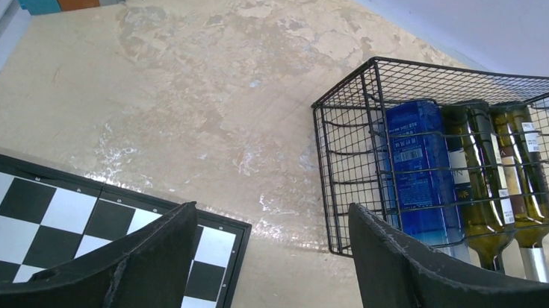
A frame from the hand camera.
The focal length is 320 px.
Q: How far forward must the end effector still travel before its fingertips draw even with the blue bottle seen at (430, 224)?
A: Roughly 4.7 in ahead of the tips.
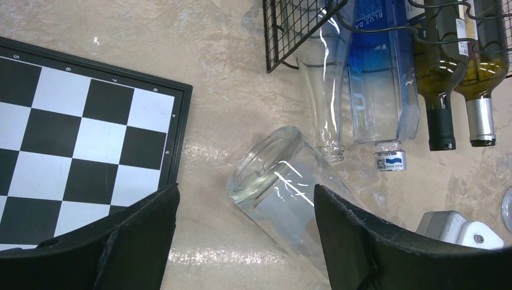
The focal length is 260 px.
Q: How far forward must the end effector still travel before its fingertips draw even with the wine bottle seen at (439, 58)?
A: Roughly 8.5 in ahead of the tips.
